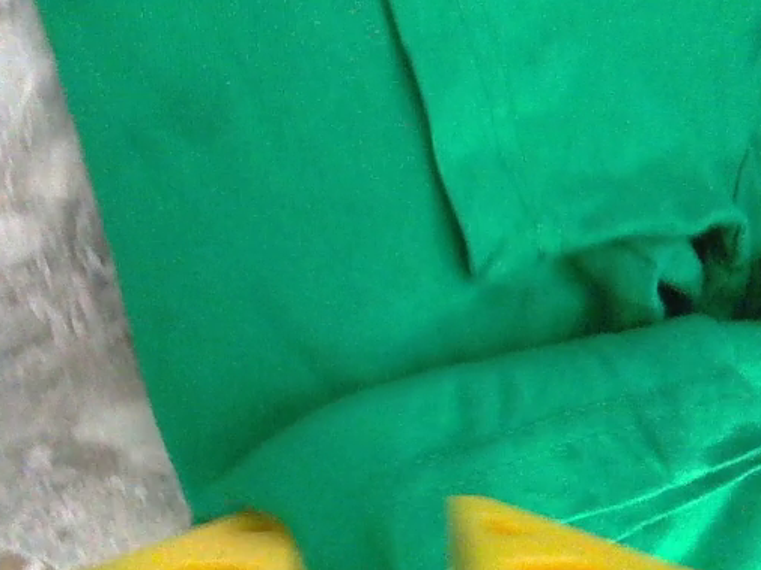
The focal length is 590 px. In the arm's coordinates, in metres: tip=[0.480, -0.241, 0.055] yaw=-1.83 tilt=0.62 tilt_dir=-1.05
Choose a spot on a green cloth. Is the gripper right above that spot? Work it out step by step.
Green cloth: pixel (396, 167)
Spot straight below the gripper: (384, 529)
Offset right in the picture ≈ 0.016 m
Offset up in the picture ≈ 0.063 m
Picture right, in the arm's axes = (cos(yaw), sin(yaw)) = (cos(-1.83), sin(-1.83)) = (-0.256, -0.967)
Picture up, in the arm's axes = (-sin(yaw), cos(yaw)) = (0.967, -0.256)
Move = offset right · picture right + offset up · picture up = 0.016 · (-0.256, -0.967) + 0.063 · (0.967, -0.256) = (0.057, -0.032) m
Target = tip + move = (0.480, -0.241) + (0.057, -0.032) = (0.537, -0.273) m
Distance to move = √(0.057² + (-0.032)²) = 0.065 m
Lined up (within 0.02 m)? 0.065 ≥ 0.02, so no
